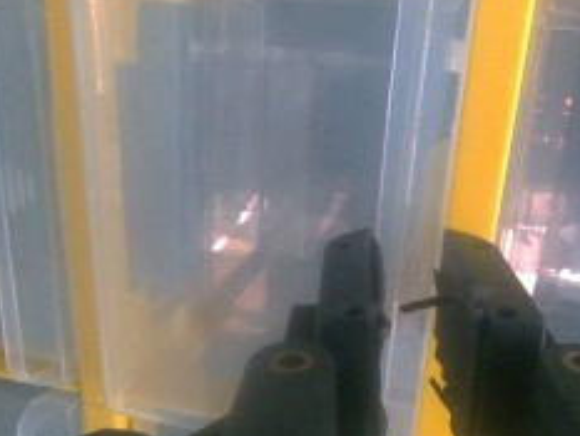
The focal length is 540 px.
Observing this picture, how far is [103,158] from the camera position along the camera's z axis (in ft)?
0.42

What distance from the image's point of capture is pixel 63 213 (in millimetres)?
134

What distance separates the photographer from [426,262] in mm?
91

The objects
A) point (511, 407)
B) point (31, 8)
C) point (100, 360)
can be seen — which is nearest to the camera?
point (511, 407)

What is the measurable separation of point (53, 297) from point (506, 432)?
0.377 feet

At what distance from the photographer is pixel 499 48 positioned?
105 mm

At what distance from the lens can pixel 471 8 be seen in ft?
0.34

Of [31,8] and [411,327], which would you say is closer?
[411,327]

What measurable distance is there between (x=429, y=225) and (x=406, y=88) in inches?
0.99

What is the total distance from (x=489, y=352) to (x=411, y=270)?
0.083 ft

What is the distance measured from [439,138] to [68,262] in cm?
9.3

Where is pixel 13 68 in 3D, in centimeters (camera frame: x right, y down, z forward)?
(-6.2, -3.4, 13.3)

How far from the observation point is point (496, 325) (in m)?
0.07

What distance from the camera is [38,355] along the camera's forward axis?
149mm

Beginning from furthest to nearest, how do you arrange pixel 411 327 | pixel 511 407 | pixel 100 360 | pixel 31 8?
pixel 100 360, pixel 31 8, pixel 411 327, pixel 511 407

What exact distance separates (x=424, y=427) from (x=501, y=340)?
0.06 m

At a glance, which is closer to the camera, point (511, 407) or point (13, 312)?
point (511, 407)

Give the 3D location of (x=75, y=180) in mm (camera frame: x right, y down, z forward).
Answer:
(-47, -8, 128)

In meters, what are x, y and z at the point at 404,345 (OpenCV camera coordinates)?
(0.020, 0.022, 0.093)

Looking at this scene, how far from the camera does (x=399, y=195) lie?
92mm

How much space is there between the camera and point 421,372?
94 millimetres

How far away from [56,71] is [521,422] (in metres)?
0.11
